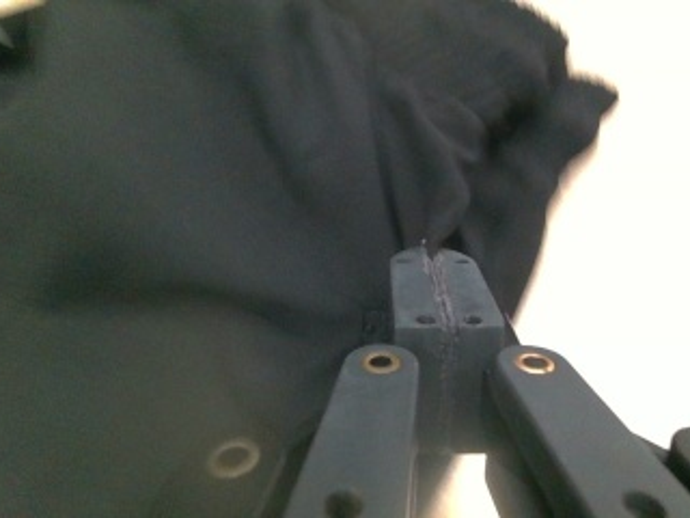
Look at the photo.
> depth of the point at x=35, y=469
Approx. 4.3 inches.
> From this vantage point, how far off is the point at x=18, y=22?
Approx. 7.5 inches.
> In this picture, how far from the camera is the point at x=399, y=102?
Approx. 7.0 inches.
